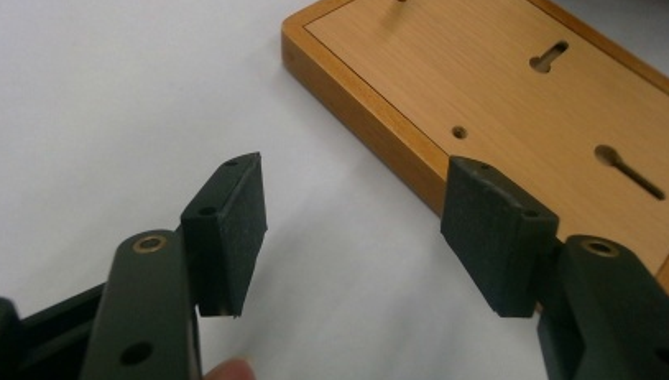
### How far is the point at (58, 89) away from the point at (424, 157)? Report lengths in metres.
0.154 meters.

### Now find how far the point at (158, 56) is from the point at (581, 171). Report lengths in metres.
0.184 meters.

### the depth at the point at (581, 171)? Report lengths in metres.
0.132 meters.

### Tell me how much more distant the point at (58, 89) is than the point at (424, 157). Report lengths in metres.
0.021 meters.

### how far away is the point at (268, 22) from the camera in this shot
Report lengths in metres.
0.182 meters.

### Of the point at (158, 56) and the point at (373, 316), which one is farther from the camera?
The point at (158, 56).

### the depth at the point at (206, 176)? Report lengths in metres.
0.139 meters.

